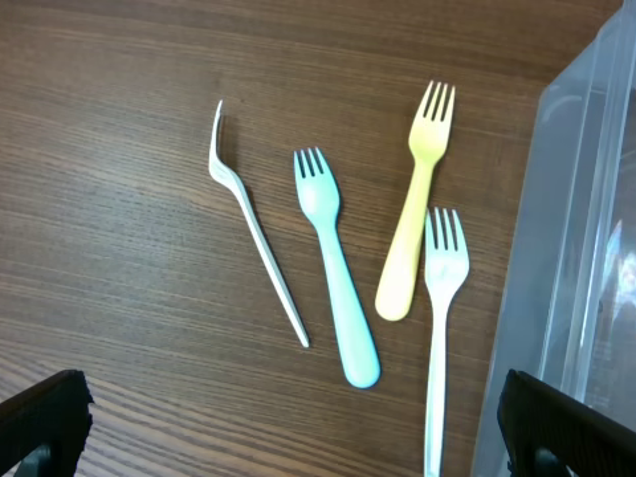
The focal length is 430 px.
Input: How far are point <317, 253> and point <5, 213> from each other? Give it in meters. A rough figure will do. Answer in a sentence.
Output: The distance of point <317, 253> from point <5, 213> is about 0.21m.
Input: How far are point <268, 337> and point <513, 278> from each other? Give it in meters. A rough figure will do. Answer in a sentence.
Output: The distance of point <268, 337> from point <513, 278> is about 0.16m.
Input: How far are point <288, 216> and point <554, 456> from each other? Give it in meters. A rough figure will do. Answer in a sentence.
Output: The distance of point <288, 216> from point <554, 456> is about 0.22m.
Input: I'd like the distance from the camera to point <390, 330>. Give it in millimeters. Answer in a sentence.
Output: From the lens, point <390, 330> is about 273mm away.
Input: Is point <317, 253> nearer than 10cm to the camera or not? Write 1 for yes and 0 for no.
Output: 0
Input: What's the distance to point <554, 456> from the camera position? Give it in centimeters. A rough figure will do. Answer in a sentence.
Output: In camera coordinates, point <554, 456> has a depth of 8cm.
